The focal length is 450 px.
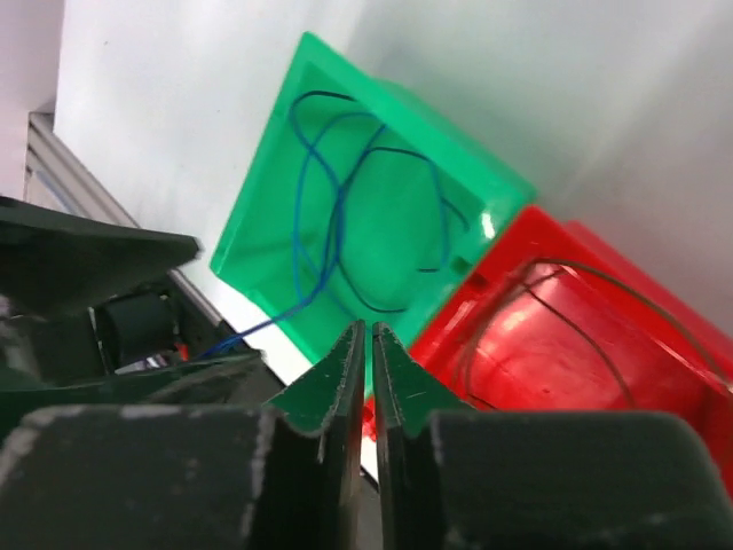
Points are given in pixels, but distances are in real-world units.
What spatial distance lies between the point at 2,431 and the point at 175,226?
321 mm

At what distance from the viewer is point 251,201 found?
9.18 inches

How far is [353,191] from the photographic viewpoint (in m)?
0.284

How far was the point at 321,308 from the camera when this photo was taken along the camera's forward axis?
0.295 metres

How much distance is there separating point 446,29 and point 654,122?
0.113 metres

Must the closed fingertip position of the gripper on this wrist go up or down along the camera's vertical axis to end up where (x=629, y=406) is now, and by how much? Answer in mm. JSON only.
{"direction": "down", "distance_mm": 46}

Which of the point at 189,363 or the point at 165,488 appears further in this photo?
the point at 189,363

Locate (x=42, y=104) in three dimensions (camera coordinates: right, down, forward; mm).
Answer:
(-377, -198, 508)

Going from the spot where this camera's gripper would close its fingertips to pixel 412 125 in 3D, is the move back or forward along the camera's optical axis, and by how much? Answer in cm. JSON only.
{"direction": "forward", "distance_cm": 2.1}

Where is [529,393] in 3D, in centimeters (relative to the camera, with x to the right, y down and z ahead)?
(8.7, 6.4, 24.6)

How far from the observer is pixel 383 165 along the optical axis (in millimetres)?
268

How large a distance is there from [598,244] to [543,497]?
0.201 meters

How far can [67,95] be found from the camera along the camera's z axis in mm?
460

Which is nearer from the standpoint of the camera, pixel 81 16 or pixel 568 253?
pixel 568 253

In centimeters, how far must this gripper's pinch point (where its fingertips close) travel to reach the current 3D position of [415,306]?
4.6

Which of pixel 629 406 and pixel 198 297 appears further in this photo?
pixel 198 297

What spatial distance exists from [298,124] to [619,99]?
14.7 centimetres

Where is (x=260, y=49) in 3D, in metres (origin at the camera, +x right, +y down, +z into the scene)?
(-0.076, -0.157, 0.306)

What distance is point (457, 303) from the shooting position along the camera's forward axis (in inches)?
6.97

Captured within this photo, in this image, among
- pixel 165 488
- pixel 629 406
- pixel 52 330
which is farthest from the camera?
pixel 52 330

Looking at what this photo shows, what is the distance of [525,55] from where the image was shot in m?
0.215

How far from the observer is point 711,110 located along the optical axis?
0.181 metres

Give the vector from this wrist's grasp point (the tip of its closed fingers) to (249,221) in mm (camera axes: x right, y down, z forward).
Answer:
(-66, -48, 95)

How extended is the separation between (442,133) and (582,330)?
12.7cm

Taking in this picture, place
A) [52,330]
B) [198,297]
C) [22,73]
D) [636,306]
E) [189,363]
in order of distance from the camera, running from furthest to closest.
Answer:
[22,73], [198,297], [52,330], [189,363], [636,306]

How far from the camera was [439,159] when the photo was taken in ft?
0.547
